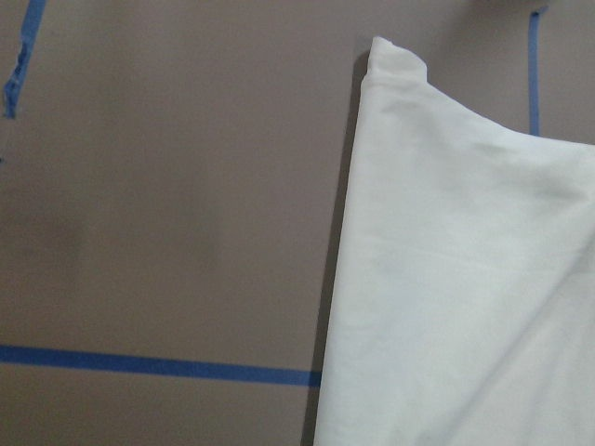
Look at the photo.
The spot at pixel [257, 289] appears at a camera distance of 28.7 centimetres.
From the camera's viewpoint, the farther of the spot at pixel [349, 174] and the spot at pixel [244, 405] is the spot at pixel [349, 174].
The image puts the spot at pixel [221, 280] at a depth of 28.2 centimetres.
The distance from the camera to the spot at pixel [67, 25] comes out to 28.9 centimetres.
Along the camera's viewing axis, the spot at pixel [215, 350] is 27.3 centimetres out.
